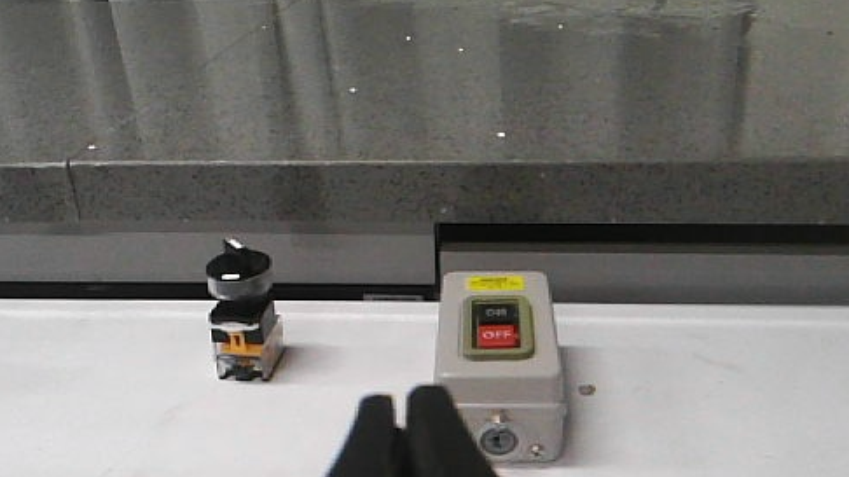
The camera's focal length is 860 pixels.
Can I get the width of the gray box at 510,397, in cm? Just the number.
5.5

